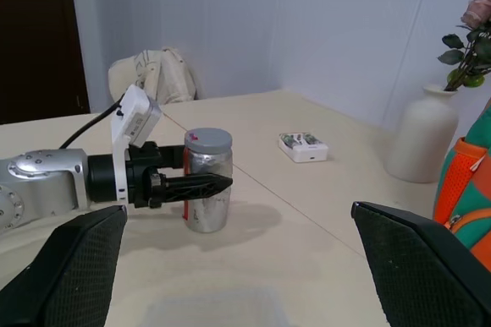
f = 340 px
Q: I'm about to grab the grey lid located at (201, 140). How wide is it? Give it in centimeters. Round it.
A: Close to 5 centimeters.
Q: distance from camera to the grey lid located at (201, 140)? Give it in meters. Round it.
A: Roughly 0.34 meters.
